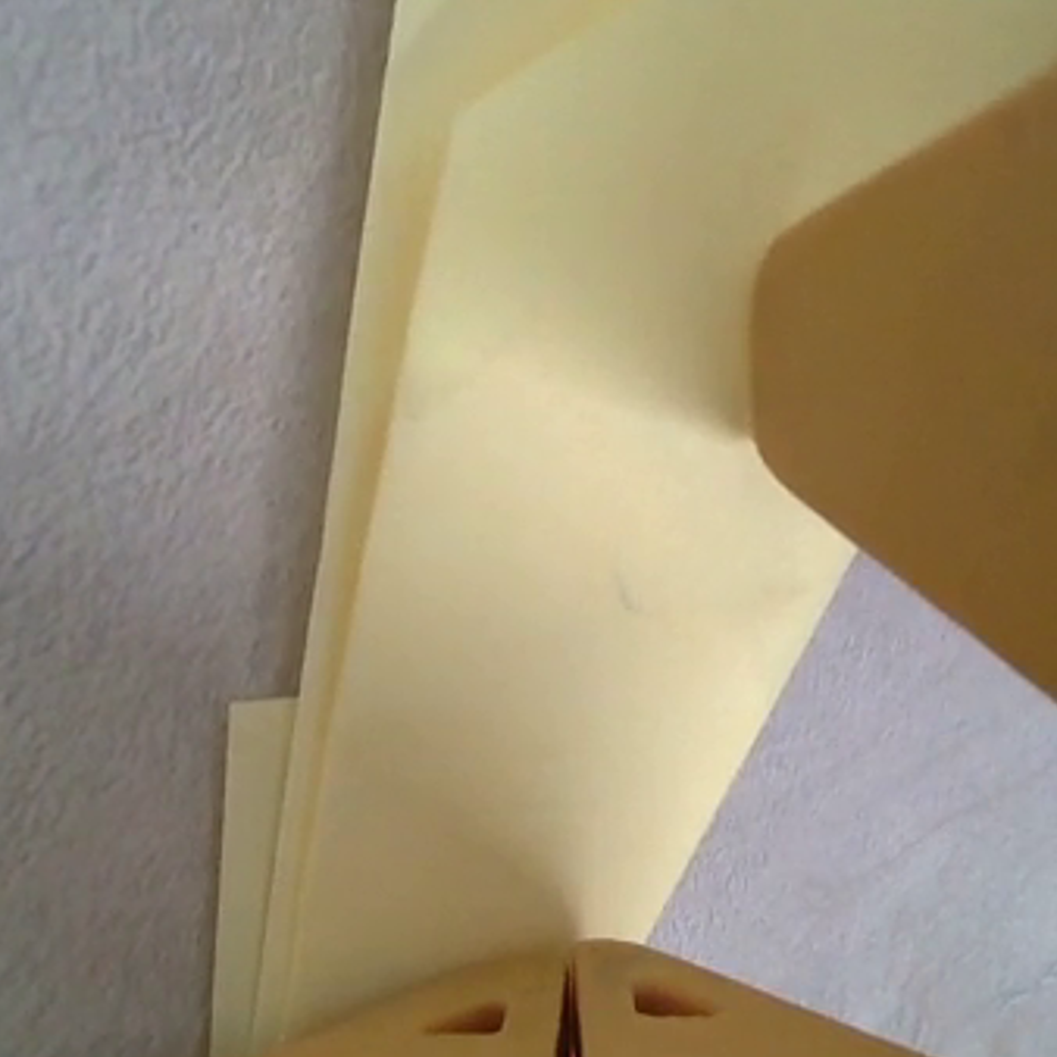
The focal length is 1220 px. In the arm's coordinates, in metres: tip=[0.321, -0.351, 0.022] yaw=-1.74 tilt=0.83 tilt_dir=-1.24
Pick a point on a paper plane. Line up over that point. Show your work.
Paper plane: at (564, 592)
Going straight down, the gripper lands at: (525, 979)
Offset right in the picture ≈ 0.000 m
Offset up in the picture ≈ 0.031 m
Picture right, in the arm's axes = (cos(yaw), sin(yaw)) = (cos(-1.74), sin(-1.74)) = (-0.168, -0.986)
Picture up, in the arm's axes = (-sin(yaw), cos(yaw)) = (0.986, -0.168)
Move = offset right × picture right + offset up × picture up = 0.000 × (-0.168, -0.986) + 0.031 × (0.986, -0.168) = (0.031, -0.005) m
Goal = tip + move = (0.321, -0.351) + (0.031, -0.005) = (0.352, -0.356) m
Distance to move = √(0.031² + (-0.005)²) = 0.031 m
Lined up to begin with (within 0.02 m)? 0.031 ≥ 0.02, so no
